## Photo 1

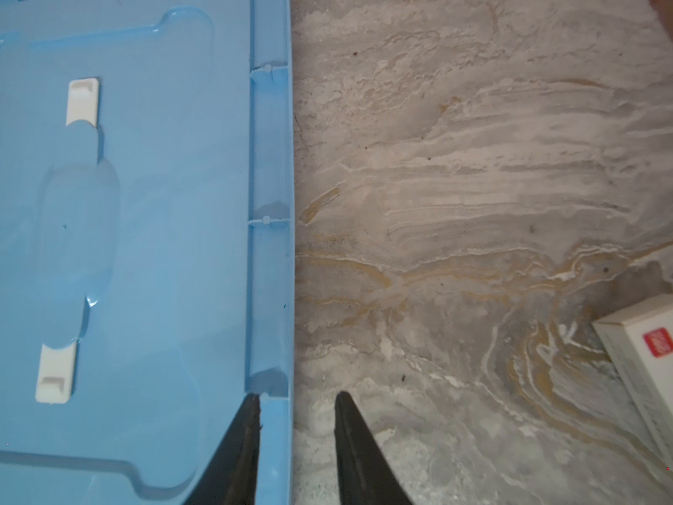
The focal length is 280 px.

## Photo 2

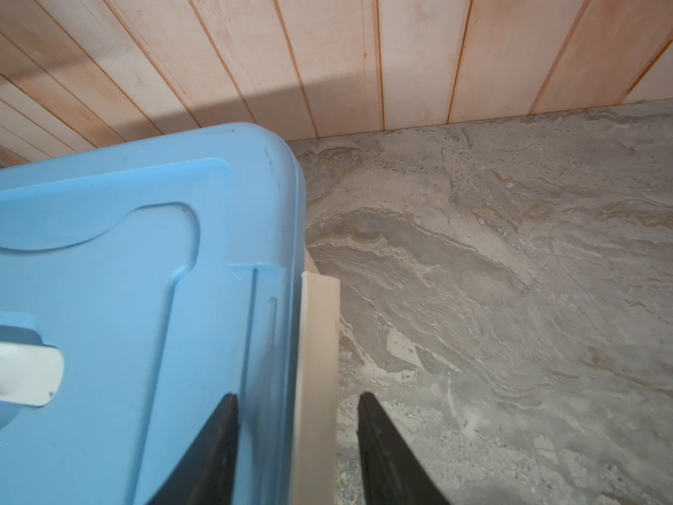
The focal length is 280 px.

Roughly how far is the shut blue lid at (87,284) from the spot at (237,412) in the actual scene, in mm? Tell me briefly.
~105 mm
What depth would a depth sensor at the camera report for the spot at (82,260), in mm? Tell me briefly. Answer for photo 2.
Close to 128 mm.
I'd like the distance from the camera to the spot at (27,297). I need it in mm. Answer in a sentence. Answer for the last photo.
That's 128 mm.
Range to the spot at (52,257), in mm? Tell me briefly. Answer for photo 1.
Around 132 mm.
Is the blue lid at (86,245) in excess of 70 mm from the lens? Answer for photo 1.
yep
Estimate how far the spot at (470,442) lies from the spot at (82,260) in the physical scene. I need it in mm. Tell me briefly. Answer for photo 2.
286 mm or so.
